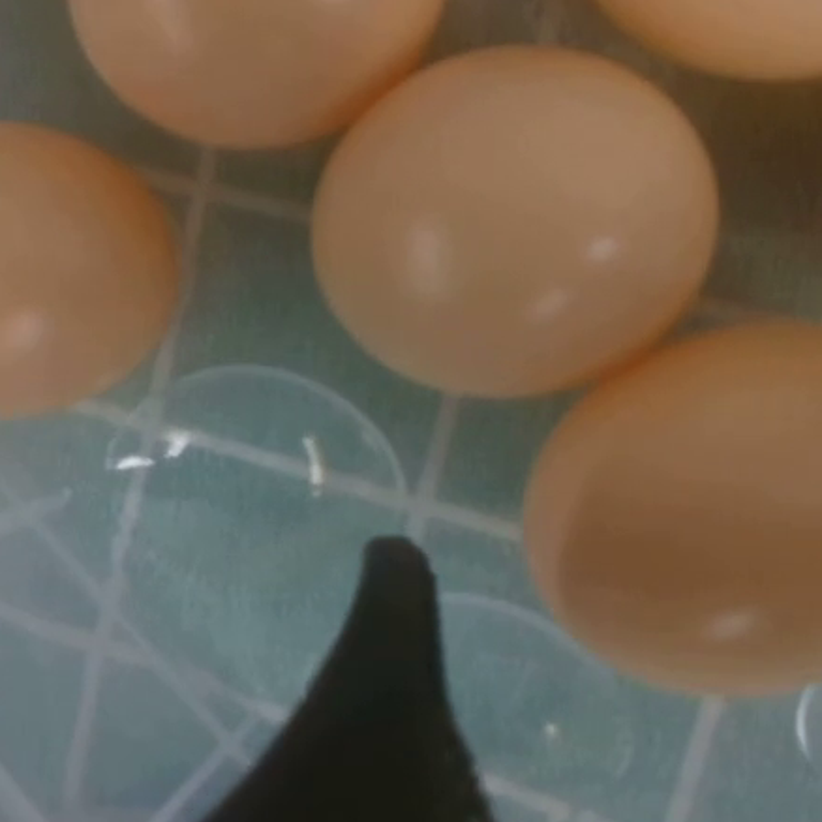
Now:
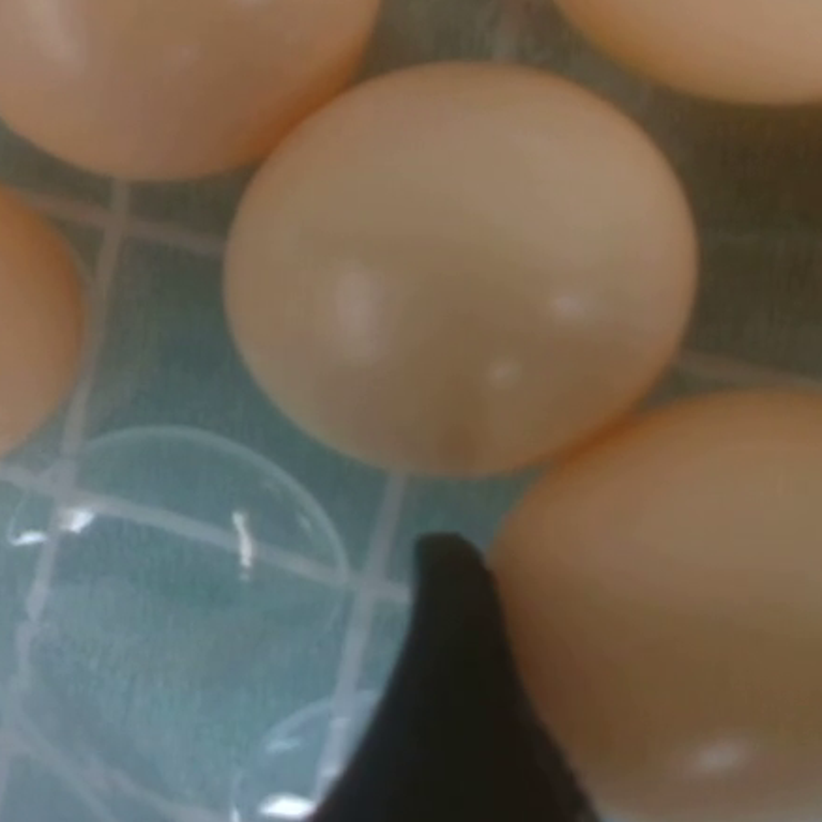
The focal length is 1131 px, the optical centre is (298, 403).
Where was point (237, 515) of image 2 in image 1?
[308, 440]
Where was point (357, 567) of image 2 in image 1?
[412, 490]
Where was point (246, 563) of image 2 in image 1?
[316, 484]
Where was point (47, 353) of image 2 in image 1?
[151, 297]
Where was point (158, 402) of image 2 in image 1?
[238, 346]
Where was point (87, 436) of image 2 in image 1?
[173, 376]
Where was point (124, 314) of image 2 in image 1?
[209, 269]
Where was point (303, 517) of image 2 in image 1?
[364, 446]
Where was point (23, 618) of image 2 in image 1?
[116, 537]
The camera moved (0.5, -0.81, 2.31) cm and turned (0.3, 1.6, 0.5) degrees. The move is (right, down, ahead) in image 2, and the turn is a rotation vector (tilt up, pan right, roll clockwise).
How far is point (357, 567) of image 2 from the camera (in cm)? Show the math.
Match in image 1: (412, 490)
Lens distortion: small
Corrected for the turn = (412, 490) rotated by (-0.3, -1.6, -0.5) degrees = (381, 495)
Disparity in y = 495 - 567 = -72 px
Pixels from centre = 495 - 403 = 92 px
Depth = (focal length · move down - pixels from centre · move ahead) / disparity = (1131 · (-0.81) - 92 · 2.31) / (-72) = (-916.11 - 212.52) / (-72) = -1128.63 / (-72) = 15.7 cm
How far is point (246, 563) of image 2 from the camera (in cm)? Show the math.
Match in image 1: (316, 484)
Lens distortion: small
Corrected for the turn = (316, 484) rotated by (-0.3, -1.6, -0.5) degrees = (285, 490)
Disparity in y = 490 - 563 = -73 px
Pixels from centre = 490 - 403 = 87 px
Depth = (focal length · move down - pixels from centre · move ahead) / disparity = (1131 · (-0.81) - 87 · 2.31) / (-73) = (-916.11 - 200.97) / (-73) = -1117.08 / (-73) = 15.3 cm
